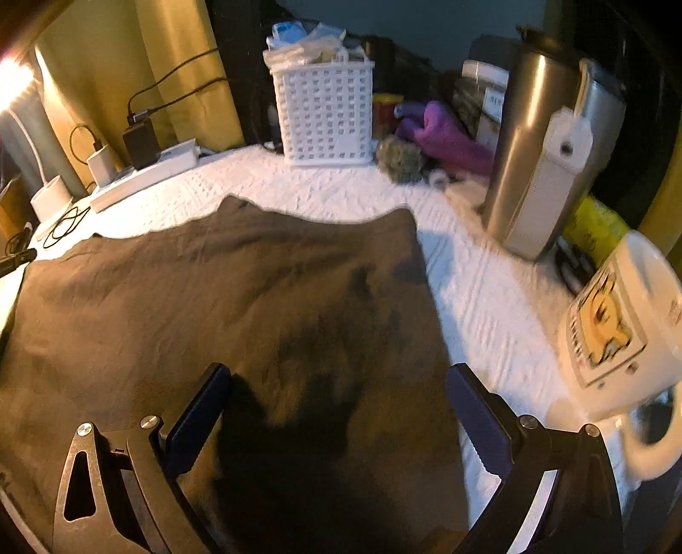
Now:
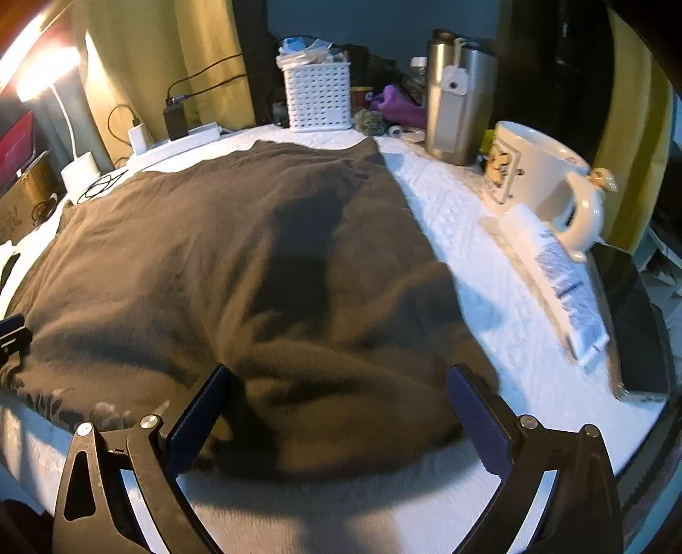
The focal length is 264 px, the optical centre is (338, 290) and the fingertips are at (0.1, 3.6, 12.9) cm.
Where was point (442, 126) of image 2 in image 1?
[528, 215]
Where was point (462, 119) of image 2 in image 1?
[563, 210]
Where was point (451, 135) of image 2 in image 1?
[540, 232]
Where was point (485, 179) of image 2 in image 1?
[570, 316]
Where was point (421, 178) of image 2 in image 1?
[480, 310]
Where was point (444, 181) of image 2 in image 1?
[511, 312]
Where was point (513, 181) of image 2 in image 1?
[615, 372]
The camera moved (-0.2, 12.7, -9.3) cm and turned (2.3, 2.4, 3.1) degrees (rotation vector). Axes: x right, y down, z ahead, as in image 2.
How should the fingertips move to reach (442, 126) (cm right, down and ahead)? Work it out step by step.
In image 1: (528, 215)
Lens distortion: too large to triangulate
Depth ≈ 23.1 cm
Right of the camera ≈ 11.3 cm
Down from the camera ≈ -17.9 cm
Offset = (right, down, depth) - fingertips = (11.3, -17.9, 23.1) - (0.1, 3.6, 12.9) = (11.2, -21.5, 10.2) cm
Would closing now pinch that exact spot? no
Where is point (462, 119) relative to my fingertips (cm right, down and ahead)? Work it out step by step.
In image 1: (563, 210)
Lens distortion: too large to triangulate
Depth ≈ 21.3 cm
Right of the camera ≈ 13.0 cm
Down from the camera ≈ -18.1 cm
Offset = (right, down, depth) - fingertips = (13.0, -18.1, 21.3) - (0.1, 3.6, 12.9) = (12.9, -21.7, 8.4) cm
Would closing now pinch that exact spot? no
